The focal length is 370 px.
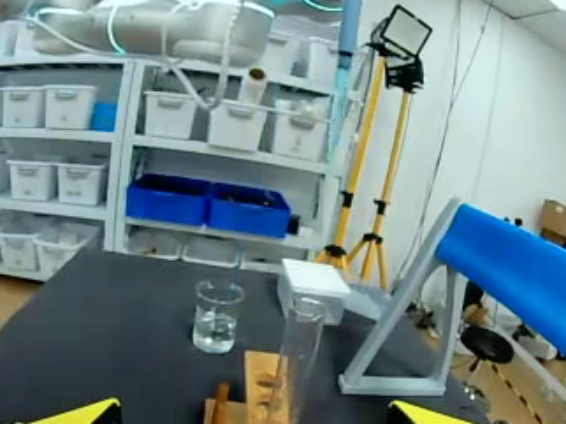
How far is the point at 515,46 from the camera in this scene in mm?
2469

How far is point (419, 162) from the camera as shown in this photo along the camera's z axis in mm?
2544

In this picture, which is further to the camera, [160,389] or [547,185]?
[547,185]

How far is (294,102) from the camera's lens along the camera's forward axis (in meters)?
1.80

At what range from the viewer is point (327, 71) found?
184.6cm

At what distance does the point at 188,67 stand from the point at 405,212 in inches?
69.12

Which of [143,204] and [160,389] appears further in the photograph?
[143,204]

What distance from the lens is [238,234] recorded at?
189.5 cm

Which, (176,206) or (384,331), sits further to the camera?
(176,206)

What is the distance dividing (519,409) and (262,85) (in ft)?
7.34

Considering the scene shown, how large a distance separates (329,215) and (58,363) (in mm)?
2135

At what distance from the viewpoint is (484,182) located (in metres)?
2.67

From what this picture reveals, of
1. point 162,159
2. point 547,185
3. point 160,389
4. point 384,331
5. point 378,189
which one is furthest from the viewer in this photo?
point 547,185

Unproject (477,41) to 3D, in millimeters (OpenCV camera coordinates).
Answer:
(1517, -1401, 2415)

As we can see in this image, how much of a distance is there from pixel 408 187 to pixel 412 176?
8.1 cm

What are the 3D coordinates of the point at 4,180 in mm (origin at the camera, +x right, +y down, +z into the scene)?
(-1765, -288, 1895)

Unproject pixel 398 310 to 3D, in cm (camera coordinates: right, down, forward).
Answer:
(13.8, 11.2, 41.4)

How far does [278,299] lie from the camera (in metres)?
0.67

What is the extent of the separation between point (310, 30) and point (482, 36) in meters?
1.42

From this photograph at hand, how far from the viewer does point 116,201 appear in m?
1.83

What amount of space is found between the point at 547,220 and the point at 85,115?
11.395 feet

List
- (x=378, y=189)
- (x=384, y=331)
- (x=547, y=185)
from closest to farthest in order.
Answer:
(x=384, y=331) < (x=378, y=189) < (x=547, y=185)

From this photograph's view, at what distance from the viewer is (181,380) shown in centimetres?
39.5
